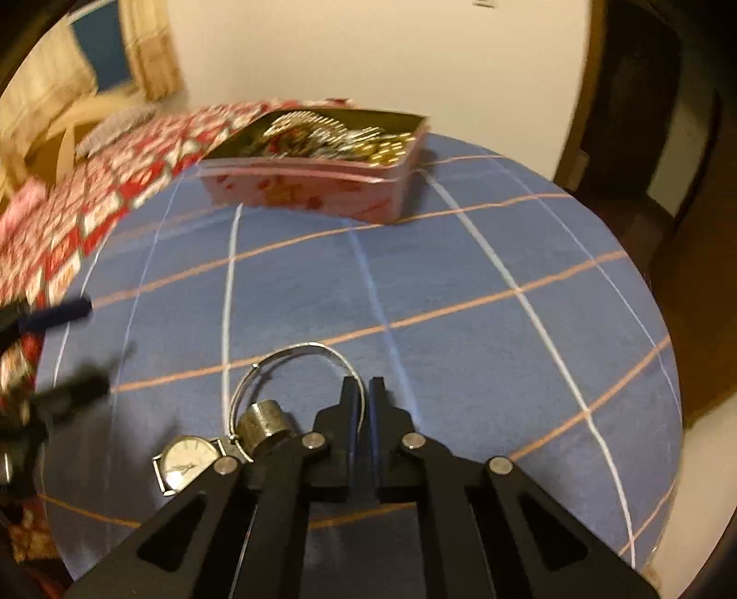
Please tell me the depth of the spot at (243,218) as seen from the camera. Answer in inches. The spot at (243,218) has a depth from the camera of 8.8 inches.
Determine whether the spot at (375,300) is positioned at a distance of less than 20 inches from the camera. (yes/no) yes
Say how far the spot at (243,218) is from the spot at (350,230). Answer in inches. The spot at (350,230) lies at a distance from the spot at (243,218) of about 3.9 inches.
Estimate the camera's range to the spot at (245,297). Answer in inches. Judging by eye, the spot at (245,297) is 6.7 inches from the camera.
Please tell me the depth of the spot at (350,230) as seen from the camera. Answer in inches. The distance from the camera to the spot at (350,230) is 8.0 inches.
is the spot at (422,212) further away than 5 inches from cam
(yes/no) yes
